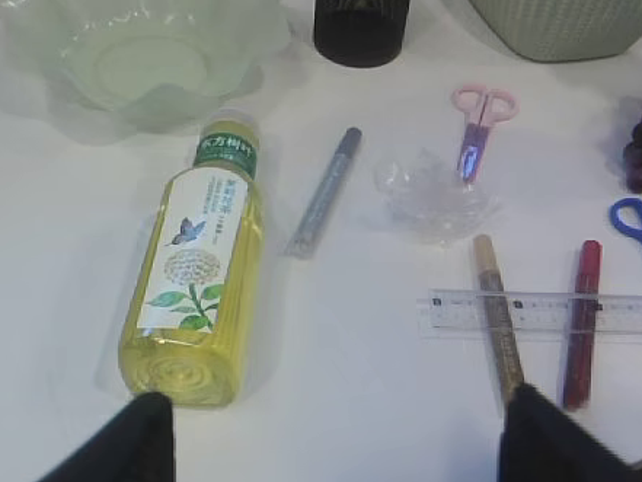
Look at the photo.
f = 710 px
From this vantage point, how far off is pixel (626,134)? The camera is 576 mm from pixel (626,134).
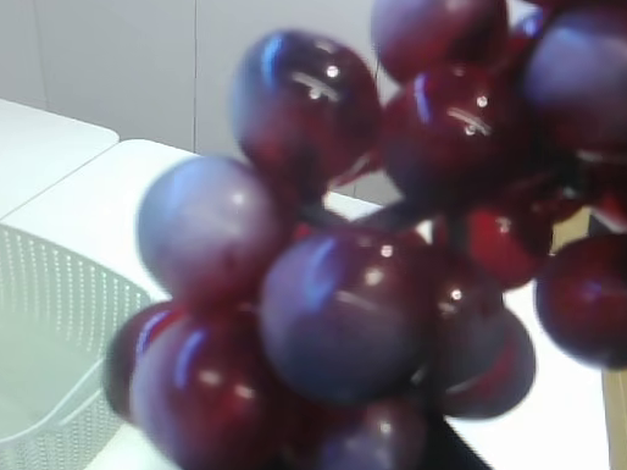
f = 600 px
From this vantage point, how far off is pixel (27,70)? The camera is 1386 mm from pixel (27,70).
